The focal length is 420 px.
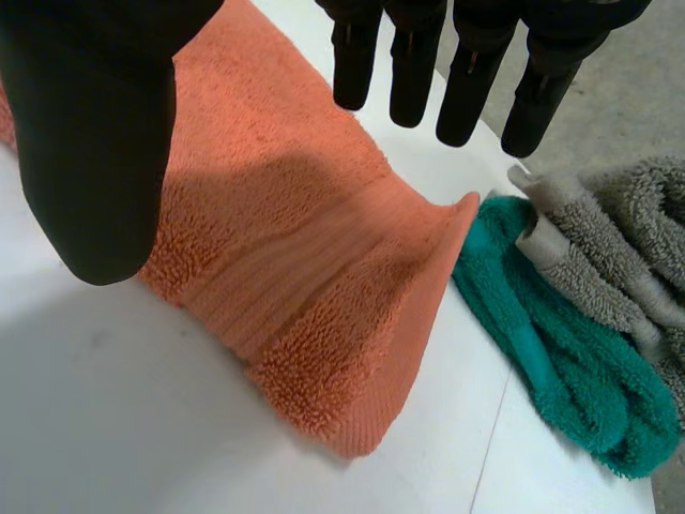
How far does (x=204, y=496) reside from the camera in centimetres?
11.4

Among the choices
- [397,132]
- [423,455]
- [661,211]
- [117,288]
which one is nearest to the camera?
[117,288]

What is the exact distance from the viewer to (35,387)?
105mm

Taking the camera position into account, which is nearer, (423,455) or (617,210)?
(423,455)

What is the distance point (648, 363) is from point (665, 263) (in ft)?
0.182

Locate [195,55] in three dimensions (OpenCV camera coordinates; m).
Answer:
(-0.076, -0.106, 0.223)

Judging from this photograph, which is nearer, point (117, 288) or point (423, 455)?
point (117, 288)

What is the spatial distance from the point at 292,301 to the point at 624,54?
1.831 feet

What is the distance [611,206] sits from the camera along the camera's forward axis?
0.216 m

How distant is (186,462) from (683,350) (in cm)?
23.6

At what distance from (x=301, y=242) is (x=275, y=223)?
1.4 centimetres

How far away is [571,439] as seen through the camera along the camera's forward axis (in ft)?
0.796

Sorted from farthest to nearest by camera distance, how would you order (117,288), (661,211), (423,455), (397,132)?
1. (397,132)
2. (661,211)
3. (423,455)
4. (117,288)

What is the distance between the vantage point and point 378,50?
46.6 centimetres

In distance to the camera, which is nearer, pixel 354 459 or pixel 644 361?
pixel 354 459

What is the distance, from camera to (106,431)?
0.109 m

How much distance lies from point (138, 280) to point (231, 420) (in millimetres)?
55

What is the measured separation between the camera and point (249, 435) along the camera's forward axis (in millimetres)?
132

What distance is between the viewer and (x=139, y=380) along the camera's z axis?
0.121 meters

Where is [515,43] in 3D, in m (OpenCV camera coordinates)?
(0.233, -0.278, 0.553)

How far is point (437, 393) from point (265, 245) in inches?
4.11

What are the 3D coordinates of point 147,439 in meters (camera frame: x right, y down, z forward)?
(-0.052, 0.051, 0.114)

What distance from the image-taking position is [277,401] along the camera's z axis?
0.463 feet
